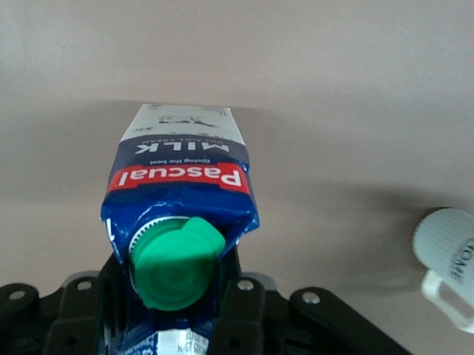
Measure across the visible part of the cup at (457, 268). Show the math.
Real size ≈ 11.9 cm
Endpoints: (457, 209), (457, 326)
Size in pixels = 326 − 209 = 117 px
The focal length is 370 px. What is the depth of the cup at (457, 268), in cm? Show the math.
Distance from the camera = focal length × real size ÷ size in pixels = 370 × 11.9 ÷ 117 = 37.6 cm
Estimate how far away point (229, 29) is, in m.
0.378
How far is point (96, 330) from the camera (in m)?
0.088
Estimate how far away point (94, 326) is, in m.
0.090
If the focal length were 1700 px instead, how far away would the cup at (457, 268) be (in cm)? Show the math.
Distance from the camera = focal length × real size ÷ size in pixels = 1700 × 11.9 ÷ 117 = 172.9 cm
